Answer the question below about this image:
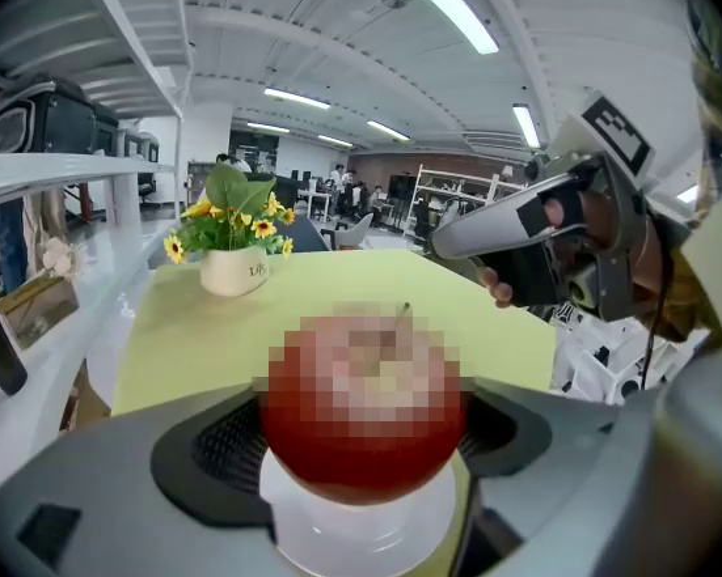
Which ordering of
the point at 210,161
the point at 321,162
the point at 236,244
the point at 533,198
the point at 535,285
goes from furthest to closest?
the point at 321,162
the point at 210,161
the point at 236,244
the point at 535,285
the point at 533,198

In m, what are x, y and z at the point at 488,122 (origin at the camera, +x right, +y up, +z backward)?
(2.323, 2.999, -2.569)

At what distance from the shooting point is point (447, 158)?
3.98 meters

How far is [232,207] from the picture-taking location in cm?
23.0

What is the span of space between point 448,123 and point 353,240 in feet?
11.82

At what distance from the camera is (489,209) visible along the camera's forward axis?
10.4 cm

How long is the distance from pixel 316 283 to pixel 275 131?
6131mm

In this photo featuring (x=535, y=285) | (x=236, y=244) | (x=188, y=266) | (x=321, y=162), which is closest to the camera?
(x=535, y=285)

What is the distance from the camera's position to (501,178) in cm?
316.9

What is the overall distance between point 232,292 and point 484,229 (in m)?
0.34

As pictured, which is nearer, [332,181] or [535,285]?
[535,285]

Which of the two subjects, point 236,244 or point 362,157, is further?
point 362,157

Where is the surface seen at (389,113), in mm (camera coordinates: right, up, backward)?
(616, 3633, -3258)

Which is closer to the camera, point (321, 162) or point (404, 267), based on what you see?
point (404, 267)

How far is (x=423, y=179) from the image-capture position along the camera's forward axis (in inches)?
171.67

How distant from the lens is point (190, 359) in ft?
0.57

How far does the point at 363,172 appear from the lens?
478.7cm

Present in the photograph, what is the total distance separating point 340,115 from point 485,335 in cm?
534.7

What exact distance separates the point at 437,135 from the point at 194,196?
18.716 ft

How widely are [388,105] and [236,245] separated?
4.47m

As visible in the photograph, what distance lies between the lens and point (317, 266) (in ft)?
1.54

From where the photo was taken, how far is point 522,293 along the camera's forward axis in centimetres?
13.8

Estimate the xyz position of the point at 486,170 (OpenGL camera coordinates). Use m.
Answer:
(2.731, 2.533, -3.482)
